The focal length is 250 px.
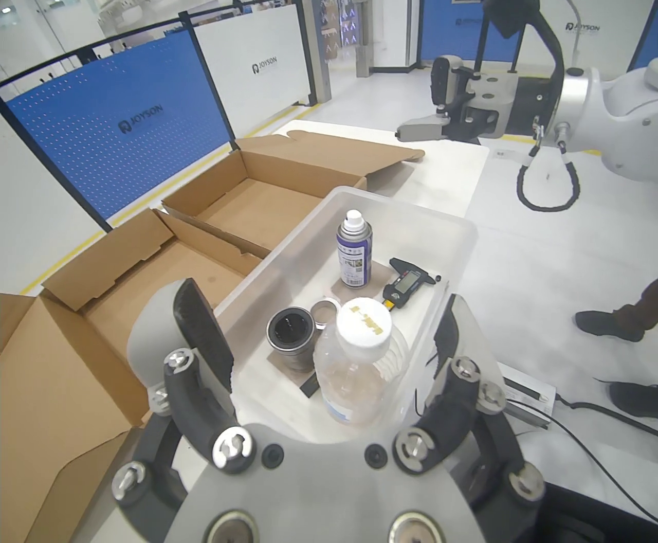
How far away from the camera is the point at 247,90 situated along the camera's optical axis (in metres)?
2.461

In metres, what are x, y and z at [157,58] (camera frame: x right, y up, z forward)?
(-1.283, 1.719, 1.744)

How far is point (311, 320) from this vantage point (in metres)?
0.258

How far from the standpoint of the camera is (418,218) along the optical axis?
0.318 m

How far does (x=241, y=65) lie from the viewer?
7.532 ft

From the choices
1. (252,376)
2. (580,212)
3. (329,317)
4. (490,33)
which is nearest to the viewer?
(252,376)

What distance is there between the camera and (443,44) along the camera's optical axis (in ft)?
10.960

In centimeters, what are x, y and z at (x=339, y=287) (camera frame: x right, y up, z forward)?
(2.3, -0.7, 36.7)

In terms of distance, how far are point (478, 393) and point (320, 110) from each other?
3589mm

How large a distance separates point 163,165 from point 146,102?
0.490m

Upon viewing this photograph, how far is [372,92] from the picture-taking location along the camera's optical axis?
3.140 metres

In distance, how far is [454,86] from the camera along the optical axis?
0.290m

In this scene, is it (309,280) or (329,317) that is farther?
(309,280)

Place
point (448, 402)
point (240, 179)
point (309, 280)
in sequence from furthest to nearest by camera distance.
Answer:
1. point (240, 179)
2. point (309, 280)
3. point (448, 402)

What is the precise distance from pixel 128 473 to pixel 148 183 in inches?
105.28

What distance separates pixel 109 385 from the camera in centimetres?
25.2

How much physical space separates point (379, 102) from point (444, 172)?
306.4 cm

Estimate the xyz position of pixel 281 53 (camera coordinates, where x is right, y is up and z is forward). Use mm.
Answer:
(-462, 2524, 2583)

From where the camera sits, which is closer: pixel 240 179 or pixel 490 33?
pixel 240 179

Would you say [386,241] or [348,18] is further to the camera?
[348,18]

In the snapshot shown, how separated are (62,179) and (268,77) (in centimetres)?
217.7

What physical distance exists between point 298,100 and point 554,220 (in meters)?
3.067

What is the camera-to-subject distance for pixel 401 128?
0.874 feet
